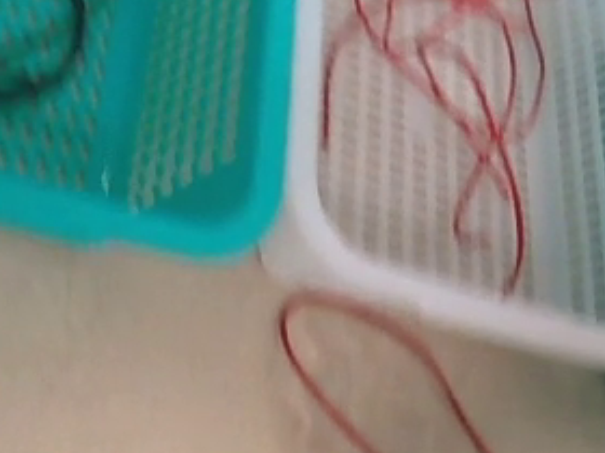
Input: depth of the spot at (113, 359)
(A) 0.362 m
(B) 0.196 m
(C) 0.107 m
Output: (A) 0.362 m
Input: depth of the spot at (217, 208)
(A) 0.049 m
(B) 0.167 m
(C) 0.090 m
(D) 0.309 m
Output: (D) 0.309 m
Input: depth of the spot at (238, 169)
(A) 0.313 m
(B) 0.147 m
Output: (A) 0.313 m
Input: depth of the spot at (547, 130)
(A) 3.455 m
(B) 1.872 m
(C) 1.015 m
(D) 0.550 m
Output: (D) 0.550 m
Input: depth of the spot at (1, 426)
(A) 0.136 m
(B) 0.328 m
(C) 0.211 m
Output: (B) 0.328 m
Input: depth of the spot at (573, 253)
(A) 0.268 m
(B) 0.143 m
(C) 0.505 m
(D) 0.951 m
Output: (C) 0.505 m
